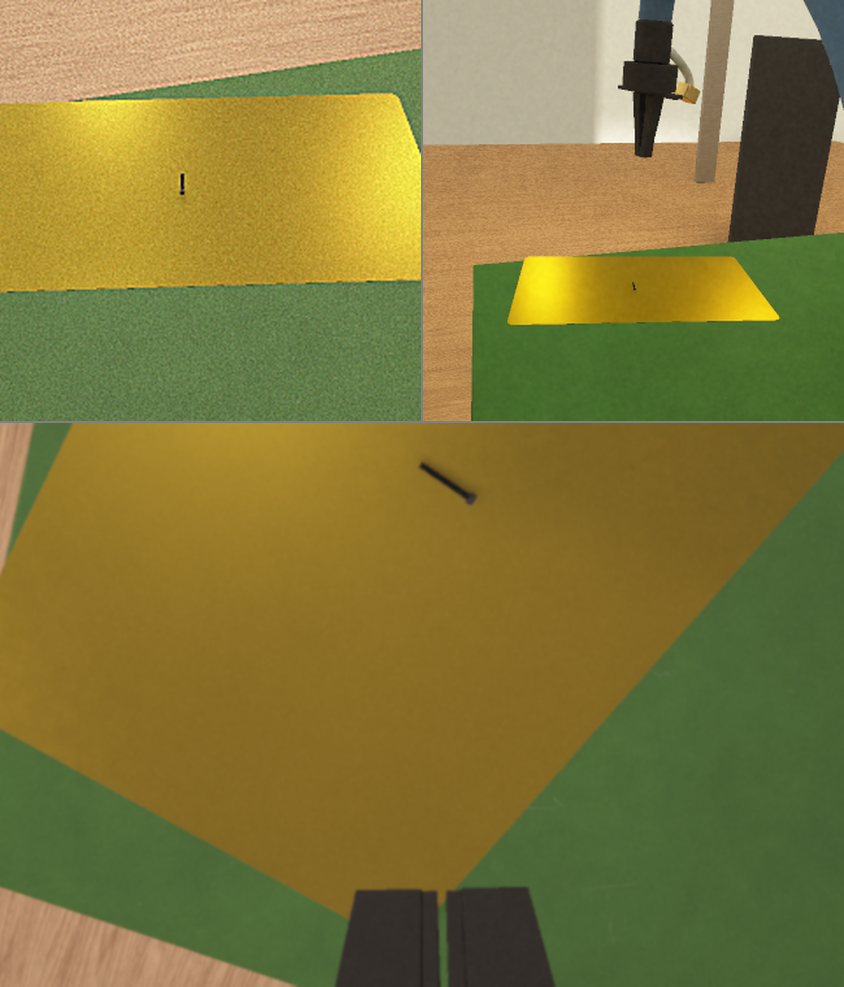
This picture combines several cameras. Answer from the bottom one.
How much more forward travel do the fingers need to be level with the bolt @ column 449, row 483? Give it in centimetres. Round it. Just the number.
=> 23
